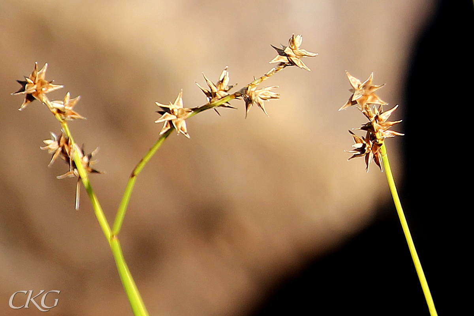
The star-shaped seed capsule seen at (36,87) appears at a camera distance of 9 cm.
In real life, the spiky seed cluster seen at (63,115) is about 2 cm long.
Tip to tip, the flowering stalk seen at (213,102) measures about 4 cm.
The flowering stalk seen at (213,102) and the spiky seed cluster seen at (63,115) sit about 2 cm from each other.
